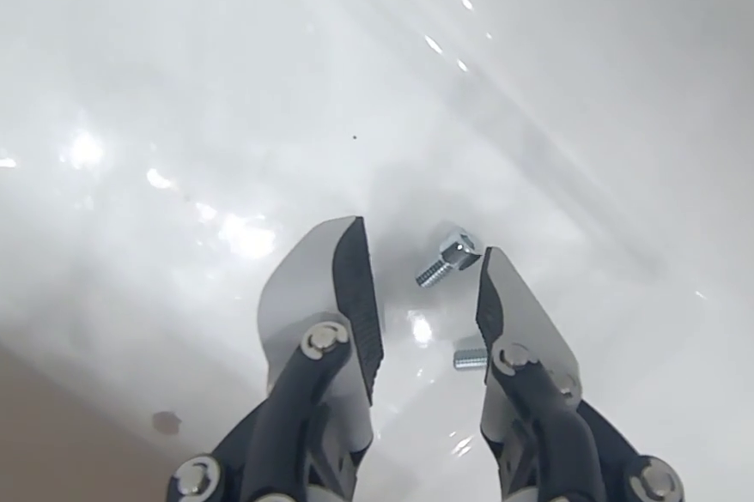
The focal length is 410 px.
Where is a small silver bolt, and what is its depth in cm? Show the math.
Location: (459, 250)
Endpoints: (415, 280), (475, 238)
Span in the image = sqrt((475 - 415)**2 + (280 - 238)**2) = 73 px
Actual span ~ 2.4 cm
Distance = focal length * actual span / span in the image = 410 * 2.4 / 73 = 13.5 cm
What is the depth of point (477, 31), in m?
0.115
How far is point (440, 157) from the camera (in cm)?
12.7
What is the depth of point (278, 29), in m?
0.114
